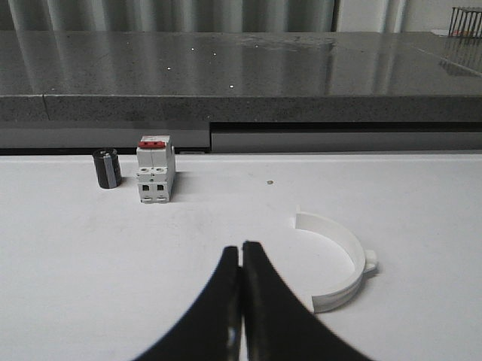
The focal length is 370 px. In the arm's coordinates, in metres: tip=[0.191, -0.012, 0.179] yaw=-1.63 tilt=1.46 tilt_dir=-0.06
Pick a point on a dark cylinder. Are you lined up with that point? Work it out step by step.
Dark cylinder: pixel (106, 159)
Where the gripper would land if lowered vertically: below the image
Error right in the image ≈ -0.175 m
Error up in the image ≈ 0.340 m
Image right, in the arm's axes = (cos(yaw), sin(yaw)) = (cos(-1.63), sin(-1.63)) = (-0.059, -0.998)
Image up, in the arm's axes = (-sin(yaw), cos(yaw)) = (0.998, -0.059)
Move = error right · image right + error up · image up = -0.175 · (-0.059, -0.998) + 0.340 · (0.998, -0.059) = (0.350, 0.155) m
Goal = tip + move = (0.191, -0.012) + (0.350, 0.155) = (0.541, 0.143) m
Length of the move = √(0.350² + 0.155²) = 0.383 m
Lined up (within 0.02 m)? 0.383 ≥ 0.02, so no
